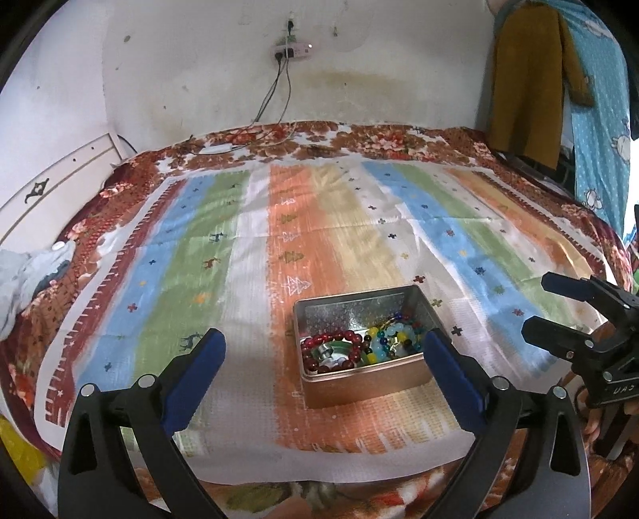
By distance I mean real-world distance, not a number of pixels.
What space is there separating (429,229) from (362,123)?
848mm

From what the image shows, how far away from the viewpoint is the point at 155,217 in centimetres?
52.4

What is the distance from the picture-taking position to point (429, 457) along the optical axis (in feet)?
0.509

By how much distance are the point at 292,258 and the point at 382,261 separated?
14.9 cm

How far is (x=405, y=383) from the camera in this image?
0.706 ft

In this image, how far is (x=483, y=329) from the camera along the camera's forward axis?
10.94 inches

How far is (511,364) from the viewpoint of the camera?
0.746ft

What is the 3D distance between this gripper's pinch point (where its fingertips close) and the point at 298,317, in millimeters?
130

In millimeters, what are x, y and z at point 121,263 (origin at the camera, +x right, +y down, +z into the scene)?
(-421, 0, 382)

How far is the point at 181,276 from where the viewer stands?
14.22 inches

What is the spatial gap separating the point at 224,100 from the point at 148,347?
109.0 centimetres

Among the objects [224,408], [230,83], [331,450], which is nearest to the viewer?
[331,450]

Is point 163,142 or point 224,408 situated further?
point 163,142

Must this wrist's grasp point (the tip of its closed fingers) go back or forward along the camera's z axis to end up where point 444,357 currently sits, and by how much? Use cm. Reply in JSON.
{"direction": "back", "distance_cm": 4.6}

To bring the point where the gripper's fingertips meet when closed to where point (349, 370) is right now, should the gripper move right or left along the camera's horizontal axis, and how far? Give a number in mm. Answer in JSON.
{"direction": "right", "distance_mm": 21}

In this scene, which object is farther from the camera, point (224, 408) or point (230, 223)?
point (230, 223)

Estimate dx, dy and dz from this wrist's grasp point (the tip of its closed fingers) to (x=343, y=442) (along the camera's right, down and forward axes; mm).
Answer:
(18, 128, 49)

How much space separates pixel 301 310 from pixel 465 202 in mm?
600

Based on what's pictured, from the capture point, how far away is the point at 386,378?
0.199 meters

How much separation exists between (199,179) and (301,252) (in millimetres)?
532

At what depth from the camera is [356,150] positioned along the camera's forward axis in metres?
0.900

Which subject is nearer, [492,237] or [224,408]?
[224,408]

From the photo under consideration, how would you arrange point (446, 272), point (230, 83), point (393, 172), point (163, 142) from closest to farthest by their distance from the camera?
point (446, 272)
point (393, 172)
point (230, 83)
point (163, 142)

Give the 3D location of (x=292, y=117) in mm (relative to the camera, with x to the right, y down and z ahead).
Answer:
(-148, -689, 1006)

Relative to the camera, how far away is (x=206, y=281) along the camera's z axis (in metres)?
0.353

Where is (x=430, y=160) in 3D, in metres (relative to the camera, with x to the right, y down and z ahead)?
(0.447, -0.434, 0.899)

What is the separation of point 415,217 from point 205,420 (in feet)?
1.714
